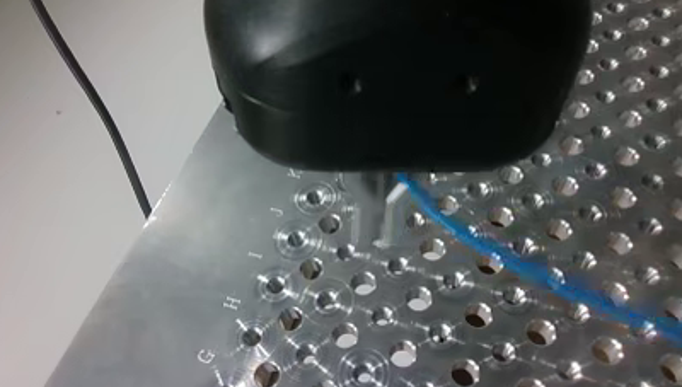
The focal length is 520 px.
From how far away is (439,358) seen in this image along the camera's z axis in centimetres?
16.6

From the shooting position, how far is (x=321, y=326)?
0.177 m

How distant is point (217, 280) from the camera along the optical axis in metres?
0.191

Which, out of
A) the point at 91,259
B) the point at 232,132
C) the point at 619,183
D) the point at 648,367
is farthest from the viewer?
the point at 91,259

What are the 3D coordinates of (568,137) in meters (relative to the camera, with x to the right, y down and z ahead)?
(0.091, -0.022, 0.209)

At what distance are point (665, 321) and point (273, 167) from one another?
0.497 ft

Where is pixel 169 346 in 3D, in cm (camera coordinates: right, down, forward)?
(-5.9, 5.3, 17.8)

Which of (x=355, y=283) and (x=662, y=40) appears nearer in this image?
(x=355, y=283)

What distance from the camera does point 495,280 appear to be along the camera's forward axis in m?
0.179

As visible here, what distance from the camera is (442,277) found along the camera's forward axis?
0.598ft

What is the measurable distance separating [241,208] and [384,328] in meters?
0.075

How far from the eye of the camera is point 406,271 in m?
0.185

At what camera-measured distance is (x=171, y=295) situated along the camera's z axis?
18.9 cm

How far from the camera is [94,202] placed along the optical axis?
1.885ft

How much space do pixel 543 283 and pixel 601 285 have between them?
0.73 inches

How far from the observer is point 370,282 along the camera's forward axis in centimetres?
18.5

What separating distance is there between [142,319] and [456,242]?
11.7 cm

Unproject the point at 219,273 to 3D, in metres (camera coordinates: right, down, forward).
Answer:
(-0.045, 0.030, 0.192)

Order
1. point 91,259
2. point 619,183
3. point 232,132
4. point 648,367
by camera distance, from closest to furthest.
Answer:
point 648,367
point 619,183
point 232,132
point 91,259

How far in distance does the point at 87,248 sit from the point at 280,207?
16.28 inches

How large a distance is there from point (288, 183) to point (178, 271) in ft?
0.181

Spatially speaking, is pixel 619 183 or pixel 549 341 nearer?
pixel 549 341
